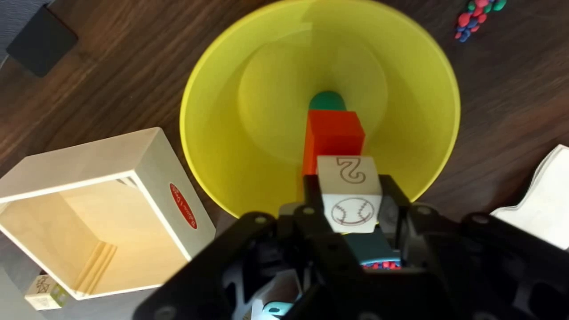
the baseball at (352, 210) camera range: 15.7 cm
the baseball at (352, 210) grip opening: 2.1 cm
